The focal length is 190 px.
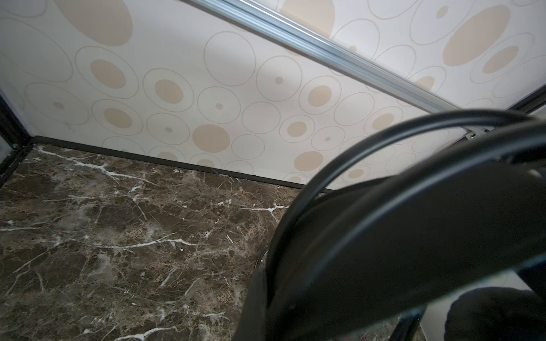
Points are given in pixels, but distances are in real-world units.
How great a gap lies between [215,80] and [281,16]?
0.586 ft

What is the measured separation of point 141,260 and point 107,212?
133 mm

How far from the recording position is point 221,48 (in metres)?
0.37

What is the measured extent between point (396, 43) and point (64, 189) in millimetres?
773

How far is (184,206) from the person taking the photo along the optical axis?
517mm

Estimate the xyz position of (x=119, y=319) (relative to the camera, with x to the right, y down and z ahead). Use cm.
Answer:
(-28.3, 26.4, 35.9)

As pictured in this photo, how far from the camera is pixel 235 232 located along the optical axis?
0.54 m

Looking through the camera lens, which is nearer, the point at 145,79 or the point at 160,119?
the point at 145,79

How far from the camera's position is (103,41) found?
1.128 feet

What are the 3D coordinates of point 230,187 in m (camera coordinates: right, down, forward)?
(-0.126, 0.053, 0.604)

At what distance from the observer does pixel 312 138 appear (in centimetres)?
58.6

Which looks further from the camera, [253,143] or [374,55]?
[253,143]

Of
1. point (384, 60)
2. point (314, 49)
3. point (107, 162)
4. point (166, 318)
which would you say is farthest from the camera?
point (107, 162)

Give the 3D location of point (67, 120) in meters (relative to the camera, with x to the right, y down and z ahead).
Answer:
(-0.487, -0.112, 0.458)

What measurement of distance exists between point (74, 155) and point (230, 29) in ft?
1.57

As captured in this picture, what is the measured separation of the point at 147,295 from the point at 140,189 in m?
0.23

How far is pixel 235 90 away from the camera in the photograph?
44.2 cm

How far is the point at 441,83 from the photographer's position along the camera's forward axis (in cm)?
46.5

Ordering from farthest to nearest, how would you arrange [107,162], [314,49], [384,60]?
[107,162], [384,60], [314,49]

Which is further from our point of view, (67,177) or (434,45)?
(67,177)

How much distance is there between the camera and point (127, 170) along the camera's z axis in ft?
1.65

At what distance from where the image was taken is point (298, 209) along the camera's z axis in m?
0.08

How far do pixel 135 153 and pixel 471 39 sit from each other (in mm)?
843
